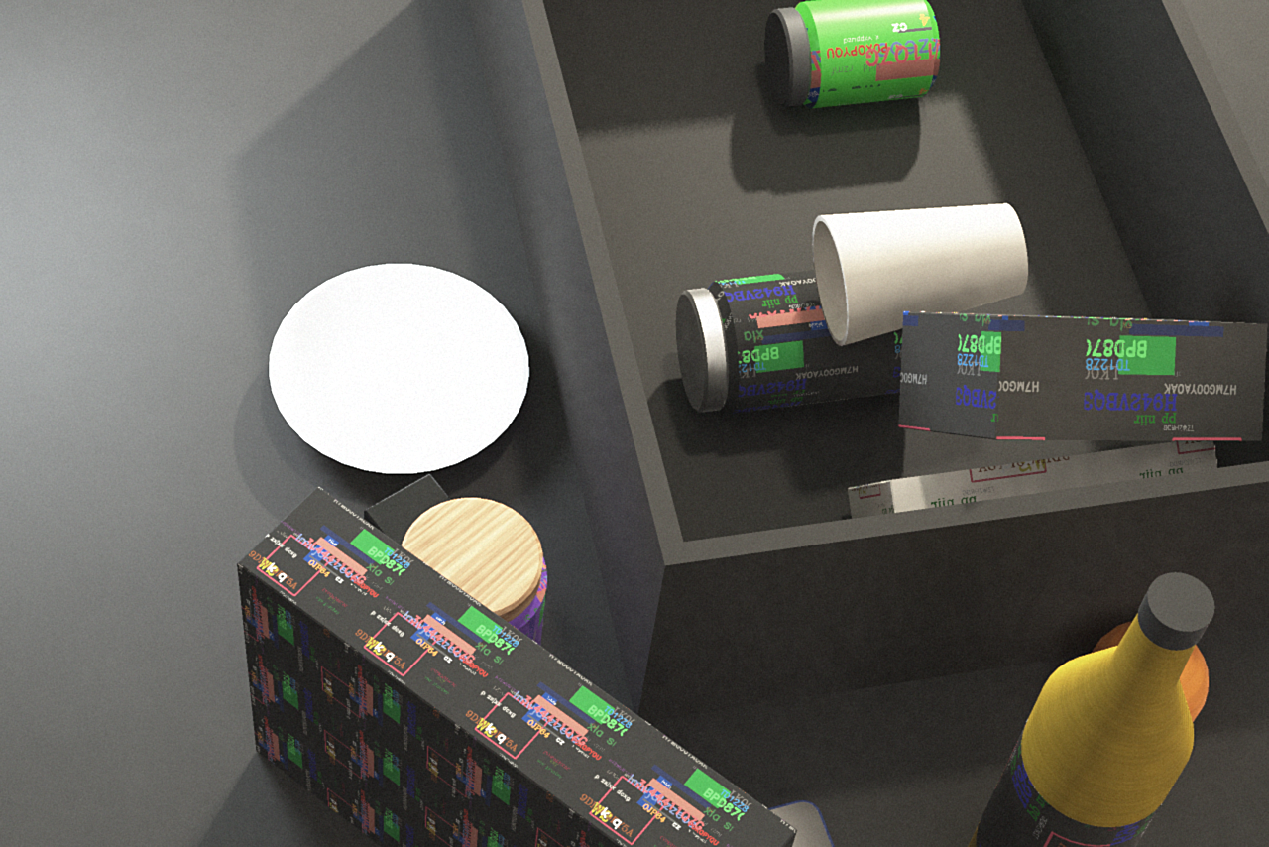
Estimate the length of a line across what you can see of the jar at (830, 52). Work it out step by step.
True span ≈ 11.5 cm
Opposite edges: (766, 58), (939, 43)
Apparent span = √((939 - 766)² + (58 - 43)²) = 174 px
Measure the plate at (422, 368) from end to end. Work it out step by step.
True span ≈ 15.4 cm
Opposite edges: (270, 368), (527, 368)
Apparent span = 527 - 270 = 257 px
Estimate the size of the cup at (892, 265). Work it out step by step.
True span ≈ 12.6 cm
Opposite edges: (816, 284), (1022, 233)
Apparent span = √((1022 - 816)² + (284 - 233)²) = 212 px
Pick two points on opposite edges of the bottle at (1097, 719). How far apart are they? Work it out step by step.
True span ≈ 7.4 cm
Opposite edges: (1041, 692), (1186, 762)
Apparent span = √((1186 - 1041)² + (762 - 692)²) = 161 px
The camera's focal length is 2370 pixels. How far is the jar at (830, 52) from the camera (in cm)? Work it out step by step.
Depth = focal length × true span / apparent span = 2370 × 11.5 / 174 = 156.6 cm
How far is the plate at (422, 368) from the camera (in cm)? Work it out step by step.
Depth = focal length × true span / apparent span = 2370 × 15.4 / 257 = 142.0 cm
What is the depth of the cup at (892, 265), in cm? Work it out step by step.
Depth = focal length × true span / apparent span = 2370 × 12.6 / 212 = 140.9 cm
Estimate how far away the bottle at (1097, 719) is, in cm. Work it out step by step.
Depth = focal length × true span / apparent span = 2370 × 7.4 / 161 = 108.9 cm
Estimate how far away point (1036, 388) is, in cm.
124.8
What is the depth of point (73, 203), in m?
1.501
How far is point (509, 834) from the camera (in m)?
1.141
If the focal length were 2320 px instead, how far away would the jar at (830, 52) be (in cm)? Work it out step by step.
Depth = focal length × true span / apparent span = 2320 × 11.5 / 174 = 153.3 cm
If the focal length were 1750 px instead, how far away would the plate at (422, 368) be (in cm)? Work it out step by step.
Depth = focal length × true span / apparent span = 1750 × 15.4 / 257 = 104.9 cm
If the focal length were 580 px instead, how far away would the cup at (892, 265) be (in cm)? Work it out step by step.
Depth = focal length × true span / apparent span = 580 × 12.6 / 212 = 34.5 cm
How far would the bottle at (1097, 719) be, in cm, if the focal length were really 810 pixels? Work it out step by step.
Depth = focal length × true span / apparent span = 810 × 7.4 / 161 = 37.2 cm
